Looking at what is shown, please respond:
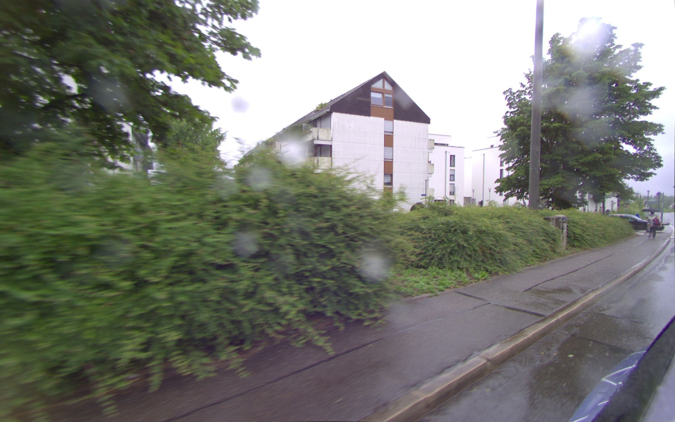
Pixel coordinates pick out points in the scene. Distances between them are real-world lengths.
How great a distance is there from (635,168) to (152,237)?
28.7m

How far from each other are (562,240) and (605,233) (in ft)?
14.0

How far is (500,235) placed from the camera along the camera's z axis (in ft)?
25.1

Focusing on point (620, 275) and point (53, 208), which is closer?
point (53, 208)

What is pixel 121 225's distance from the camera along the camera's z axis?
2.83 metres

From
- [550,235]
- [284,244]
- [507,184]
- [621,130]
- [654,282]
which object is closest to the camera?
[284,244]

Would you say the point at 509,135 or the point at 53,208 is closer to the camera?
the point at 53,208

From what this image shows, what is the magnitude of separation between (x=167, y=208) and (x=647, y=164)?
2807cm

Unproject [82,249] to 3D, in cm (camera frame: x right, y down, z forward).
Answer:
(-185, 30, 258)

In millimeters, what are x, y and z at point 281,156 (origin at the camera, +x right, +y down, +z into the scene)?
(-7296, -6806, 48880)

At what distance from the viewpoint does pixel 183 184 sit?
358 cm

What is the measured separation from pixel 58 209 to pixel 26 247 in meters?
0.39

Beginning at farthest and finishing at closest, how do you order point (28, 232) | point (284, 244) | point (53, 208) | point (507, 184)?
point (507, 184) → point (284, 244) → point (53, 208) → point (28, 232)

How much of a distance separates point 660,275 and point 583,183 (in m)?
19.9

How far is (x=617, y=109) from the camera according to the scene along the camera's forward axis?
22.6 m

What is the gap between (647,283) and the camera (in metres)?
7.23

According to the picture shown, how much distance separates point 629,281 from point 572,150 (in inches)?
658

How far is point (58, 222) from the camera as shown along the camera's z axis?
8.24 feet

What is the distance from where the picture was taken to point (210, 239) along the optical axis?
9.80 feet

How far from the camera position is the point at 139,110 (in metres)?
6.14

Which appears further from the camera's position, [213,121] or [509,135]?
[509,135]

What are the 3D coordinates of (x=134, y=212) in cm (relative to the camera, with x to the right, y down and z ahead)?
(-172, 4, 302)

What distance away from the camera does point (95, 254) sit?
268cm
